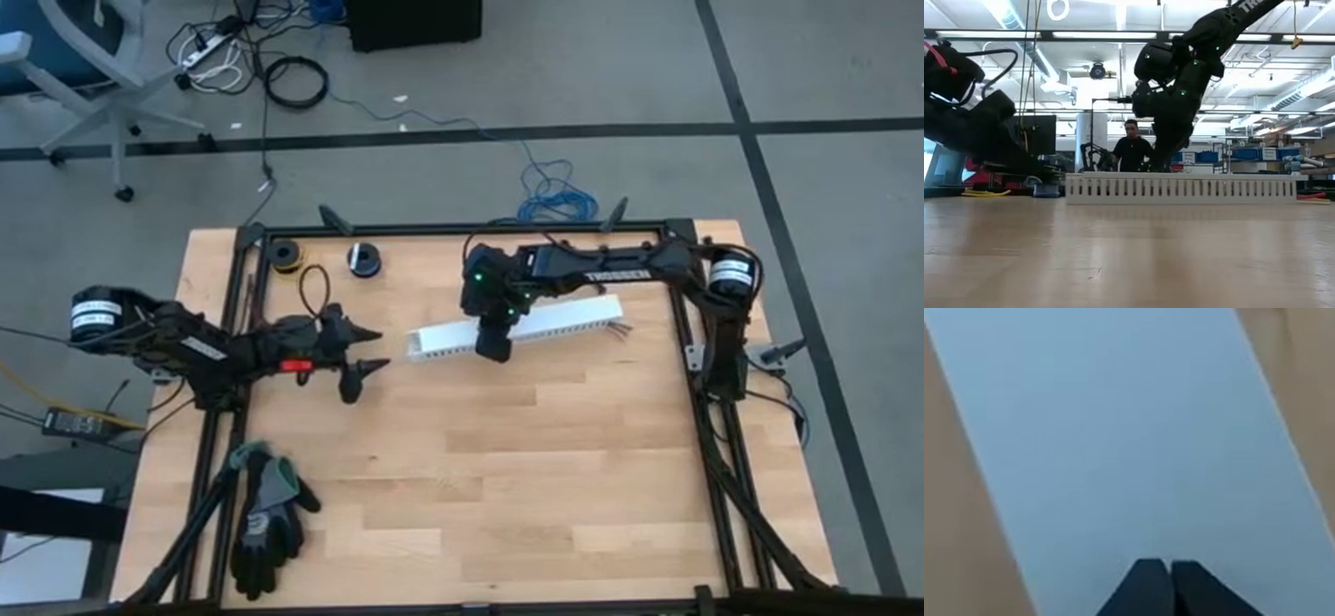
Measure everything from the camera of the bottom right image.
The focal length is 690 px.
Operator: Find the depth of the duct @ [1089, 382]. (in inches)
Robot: 4.7 in
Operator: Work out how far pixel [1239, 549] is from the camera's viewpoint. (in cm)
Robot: 11.2 cm
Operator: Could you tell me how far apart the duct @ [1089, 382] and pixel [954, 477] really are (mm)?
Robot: 66 mm
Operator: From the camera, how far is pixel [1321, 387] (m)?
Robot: 0.164 m
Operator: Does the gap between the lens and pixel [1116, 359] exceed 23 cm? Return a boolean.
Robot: false
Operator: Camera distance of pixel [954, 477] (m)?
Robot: 0.171 m
